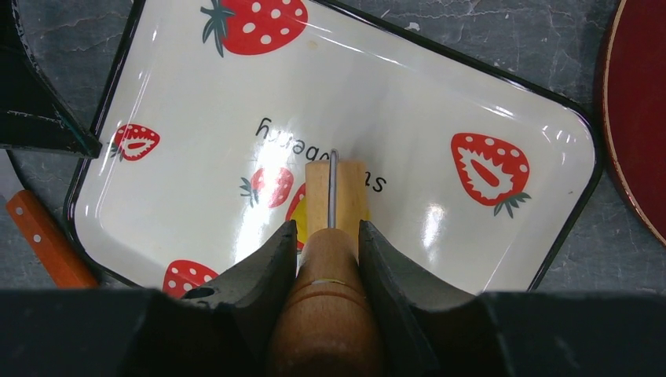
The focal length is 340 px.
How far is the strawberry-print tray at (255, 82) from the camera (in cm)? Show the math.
Real size ≈ 36.7 cm
Edges: (105, 148), (596, 148)
Size in pixels = 596 − 105 = 491 px
Depth = focal length × real size ÷ size in pixels = 340 × 36.7 ÷ 491 = 25.4 cm
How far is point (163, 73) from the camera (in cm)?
27.1
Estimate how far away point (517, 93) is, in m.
0.231
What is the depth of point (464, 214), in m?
0.247
